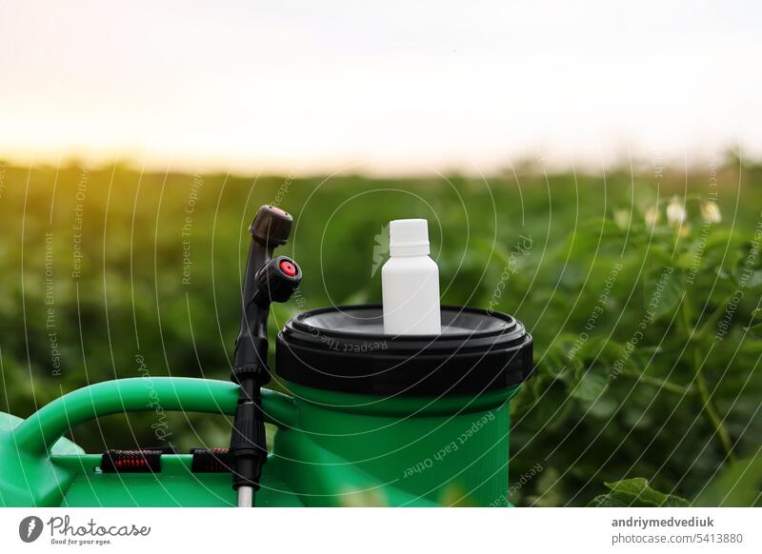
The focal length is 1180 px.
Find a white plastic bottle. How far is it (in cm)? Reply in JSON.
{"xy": [411, 281], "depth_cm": 69.5}
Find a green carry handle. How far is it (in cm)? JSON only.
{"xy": [139, 402], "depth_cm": 72.1}
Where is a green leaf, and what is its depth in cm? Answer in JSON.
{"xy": [635, 495], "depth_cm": 76.1}
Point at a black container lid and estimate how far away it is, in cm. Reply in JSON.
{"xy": [403, 357], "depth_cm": 65.7}
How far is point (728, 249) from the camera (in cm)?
92.2
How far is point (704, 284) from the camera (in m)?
0.95
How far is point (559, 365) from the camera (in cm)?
92.0
